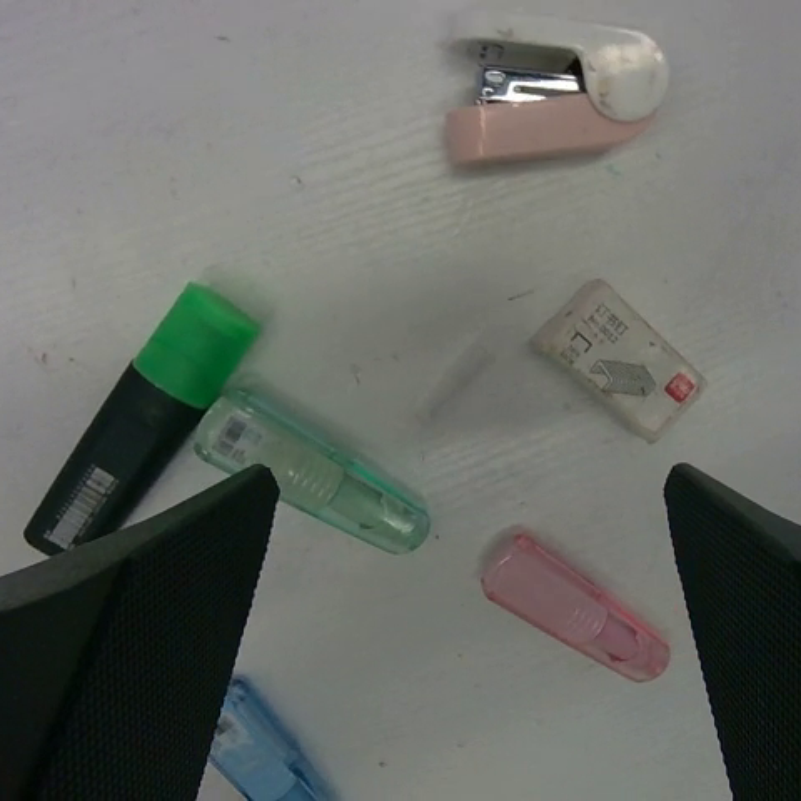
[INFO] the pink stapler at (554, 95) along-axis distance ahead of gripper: 11.8 cm
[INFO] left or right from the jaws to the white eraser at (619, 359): right
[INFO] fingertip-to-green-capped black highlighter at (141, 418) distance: 12.1 cm
